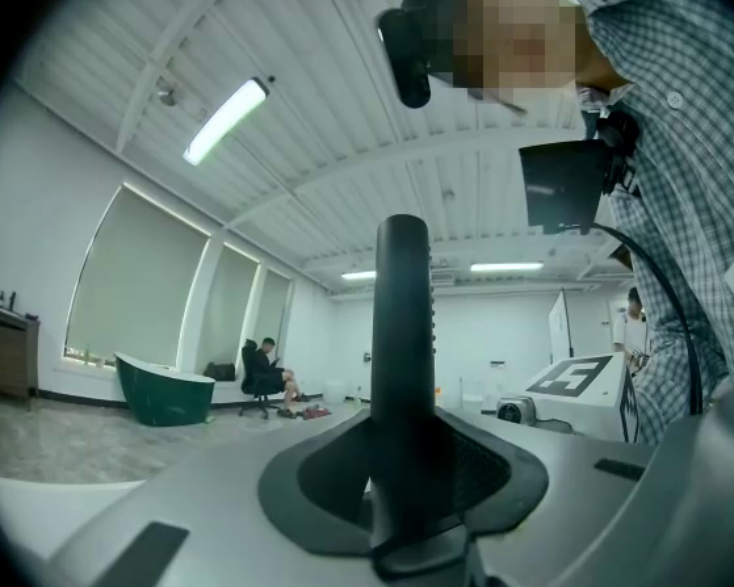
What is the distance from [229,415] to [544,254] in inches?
223.16

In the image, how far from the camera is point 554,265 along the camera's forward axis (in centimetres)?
273.6

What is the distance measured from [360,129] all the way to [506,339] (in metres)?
4.445

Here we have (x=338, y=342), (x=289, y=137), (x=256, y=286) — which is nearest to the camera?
(x=289, y=137)

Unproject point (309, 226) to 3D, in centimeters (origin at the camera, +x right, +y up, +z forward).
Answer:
(-97.1, 111.6, 323.2)

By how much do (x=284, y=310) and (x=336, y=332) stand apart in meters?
1.646

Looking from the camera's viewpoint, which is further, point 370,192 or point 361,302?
point 361,302

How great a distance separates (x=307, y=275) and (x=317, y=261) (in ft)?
1.854

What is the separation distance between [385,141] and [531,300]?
4.251 metres

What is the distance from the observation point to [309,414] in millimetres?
2052

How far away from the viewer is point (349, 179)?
7.609ft

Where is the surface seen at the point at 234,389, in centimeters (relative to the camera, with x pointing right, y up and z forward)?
(-228.3, -156.1, 286.9)

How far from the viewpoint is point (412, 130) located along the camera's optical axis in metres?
1.638

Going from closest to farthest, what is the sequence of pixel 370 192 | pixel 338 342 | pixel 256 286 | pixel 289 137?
pixel 289 137 < pixel 370 192 < pixel 256 286 < pixel 338 342

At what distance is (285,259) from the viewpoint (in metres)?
3.915

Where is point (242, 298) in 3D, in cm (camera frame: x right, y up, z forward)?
(-225.9, -6.9, 335.7)

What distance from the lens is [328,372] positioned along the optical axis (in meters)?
4.964

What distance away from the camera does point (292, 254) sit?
404.8 centimetres

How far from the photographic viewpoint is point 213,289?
9.514 ft

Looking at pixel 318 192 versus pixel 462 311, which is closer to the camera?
pixel 318 192

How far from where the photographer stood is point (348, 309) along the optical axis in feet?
17.476

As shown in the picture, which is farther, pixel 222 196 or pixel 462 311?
pixel 462 311

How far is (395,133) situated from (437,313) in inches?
142.93
